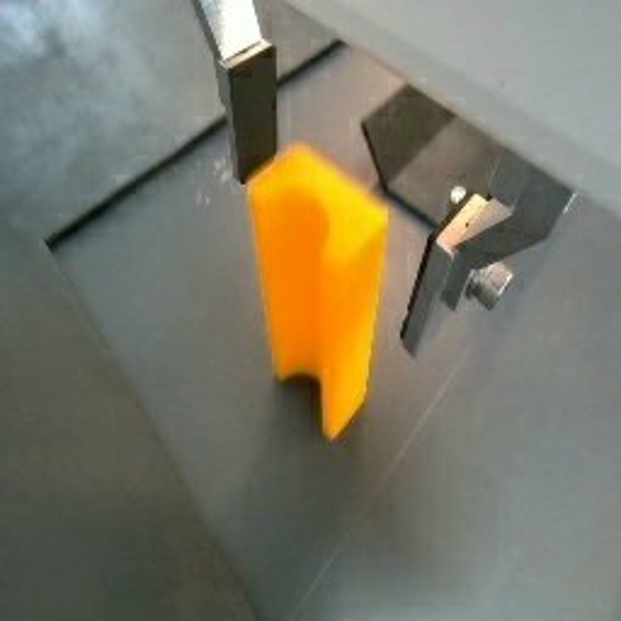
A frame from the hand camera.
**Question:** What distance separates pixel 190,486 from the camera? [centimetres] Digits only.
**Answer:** 19.3

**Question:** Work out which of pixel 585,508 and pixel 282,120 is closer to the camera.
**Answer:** pixel 585,508

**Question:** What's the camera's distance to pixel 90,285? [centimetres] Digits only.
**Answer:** 26.0

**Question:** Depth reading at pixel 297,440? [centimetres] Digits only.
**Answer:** 20.2

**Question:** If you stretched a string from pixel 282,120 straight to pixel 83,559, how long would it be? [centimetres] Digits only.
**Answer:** 29.7

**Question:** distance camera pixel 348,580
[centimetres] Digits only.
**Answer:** 17.0

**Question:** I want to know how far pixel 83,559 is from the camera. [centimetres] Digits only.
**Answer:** 13.2

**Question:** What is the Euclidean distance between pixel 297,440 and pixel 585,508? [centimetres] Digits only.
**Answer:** 14.2

